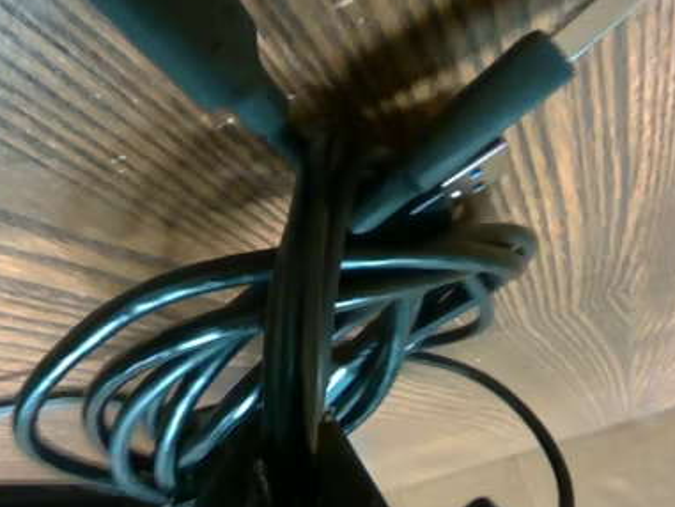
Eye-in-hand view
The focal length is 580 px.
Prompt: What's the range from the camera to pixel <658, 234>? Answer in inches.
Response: 7.3 in

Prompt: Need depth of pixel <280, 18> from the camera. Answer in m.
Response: 0.076 m

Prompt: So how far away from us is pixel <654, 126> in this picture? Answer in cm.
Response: 12.6 cm

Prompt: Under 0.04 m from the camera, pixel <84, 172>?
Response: No

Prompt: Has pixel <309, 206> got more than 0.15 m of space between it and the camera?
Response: No

